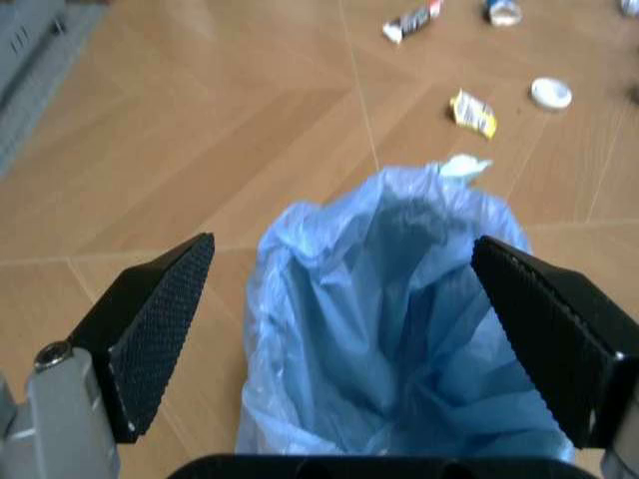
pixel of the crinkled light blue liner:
(x=390, y=310)
